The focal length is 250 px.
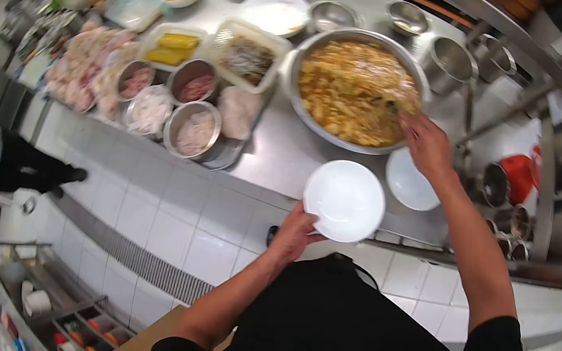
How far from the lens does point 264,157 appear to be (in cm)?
64.0

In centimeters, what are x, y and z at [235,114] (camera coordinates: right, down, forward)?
(-10.6, -14.0, 55.1)

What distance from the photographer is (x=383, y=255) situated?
137.4 cm

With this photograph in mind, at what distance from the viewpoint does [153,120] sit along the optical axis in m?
0.55

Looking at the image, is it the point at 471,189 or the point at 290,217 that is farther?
the point at 471,189

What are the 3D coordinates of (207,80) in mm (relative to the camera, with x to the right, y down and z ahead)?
(-208, -262, 632)

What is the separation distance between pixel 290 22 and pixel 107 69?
0.61 meters

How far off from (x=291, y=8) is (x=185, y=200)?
4.090 ft

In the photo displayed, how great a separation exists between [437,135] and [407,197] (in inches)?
9.04

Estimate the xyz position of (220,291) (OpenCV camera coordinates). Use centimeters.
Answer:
(-11.5, 21.2, 40.8)

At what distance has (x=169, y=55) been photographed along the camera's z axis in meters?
0.62

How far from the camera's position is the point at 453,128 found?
62.1cm

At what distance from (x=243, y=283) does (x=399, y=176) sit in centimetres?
41.5

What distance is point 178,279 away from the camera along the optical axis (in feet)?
4.71

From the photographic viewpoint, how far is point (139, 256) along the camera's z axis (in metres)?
1.44

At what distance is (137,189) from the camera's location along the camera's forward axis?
4.998ft

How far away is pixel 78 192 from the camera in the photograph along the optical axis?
1724 mm

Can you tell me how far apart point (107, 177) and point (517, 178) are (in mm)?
2369

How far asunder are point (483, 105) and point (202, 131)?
904 millimetres

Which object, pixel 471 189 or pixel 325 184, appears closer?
pixel 325 184
